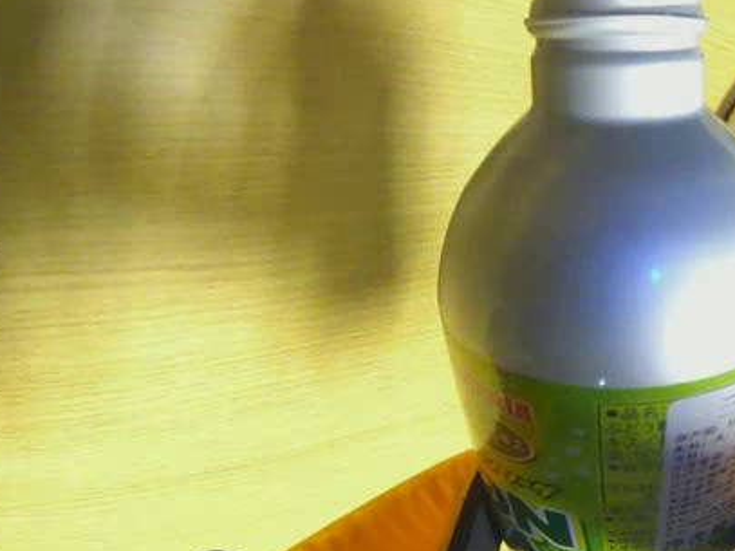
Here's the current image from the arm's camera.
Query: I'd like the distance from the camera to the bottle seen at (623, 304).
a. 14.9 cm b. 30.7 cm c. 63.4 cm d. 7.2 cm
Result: d
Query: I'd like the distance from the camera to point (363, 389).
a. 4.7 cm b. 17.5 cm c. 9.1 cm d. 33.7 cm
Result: d
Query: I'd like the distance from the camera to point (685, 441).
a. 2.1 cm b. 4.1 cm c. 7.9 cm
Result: c
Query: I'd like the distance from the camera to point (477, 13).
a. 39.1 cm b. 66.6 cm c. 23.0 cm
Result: c
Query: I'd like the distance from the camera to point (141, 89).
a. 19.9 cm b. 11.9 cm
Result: a
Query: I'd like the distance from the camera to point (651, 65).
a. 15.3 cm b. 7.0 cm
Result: b
